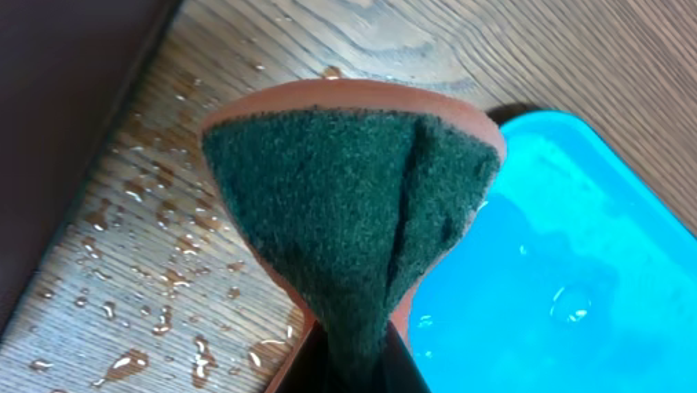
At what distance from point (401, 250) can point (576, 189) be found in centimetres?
23.7

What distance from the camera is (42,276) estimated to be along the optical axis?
0.216 metres

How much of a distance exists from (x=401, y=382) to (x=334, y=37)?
18.3 cm

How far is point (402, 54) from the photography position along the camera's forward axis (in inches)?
8.91

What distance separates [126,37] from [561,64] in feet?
0.739

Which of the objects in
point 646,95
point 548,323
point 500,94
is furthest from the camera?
point 548,323

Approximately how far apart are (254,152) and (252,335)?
0.651 ft

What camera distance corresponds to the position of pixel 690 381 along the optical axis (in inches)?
14.05

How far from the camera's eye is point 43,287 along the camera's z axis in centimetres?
21.8

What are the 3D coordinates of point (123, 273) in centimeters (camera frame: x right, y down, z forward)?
(-11.3, 3.9, 22.5)

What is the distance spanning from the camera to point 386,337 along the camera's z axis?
8.3 centimetres

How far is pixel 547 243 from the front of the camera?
28.1cm

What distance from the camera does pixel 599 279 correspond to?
301 mm

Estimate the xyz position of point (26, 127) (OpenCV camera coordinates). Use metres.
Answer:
(-0.140, -0.030, 0.193)

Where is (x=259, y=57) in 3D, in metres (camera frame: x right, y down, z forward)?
(-0.042, -0.066, 0.210)

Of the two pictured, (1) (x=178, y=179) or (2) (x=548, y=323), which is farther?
(2) (x=548, y=323)

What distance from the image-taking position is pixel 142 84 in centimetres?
20.2

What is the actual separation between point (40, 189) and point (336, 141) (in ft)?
0.617

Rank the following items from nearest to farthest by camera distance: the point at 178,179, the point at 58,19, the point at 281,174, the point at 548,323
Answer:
the point at 281,174, the point at 58,19, the point at 178,179, the point at 548,323

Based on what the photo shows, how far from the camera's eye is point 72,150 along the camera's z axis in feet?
0.659

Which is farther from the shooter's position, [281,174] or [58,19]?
[58,19]

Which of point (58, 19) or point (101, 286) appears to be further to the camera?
point (101, 286)

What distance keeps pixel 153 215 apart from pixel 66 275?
51 millimetres
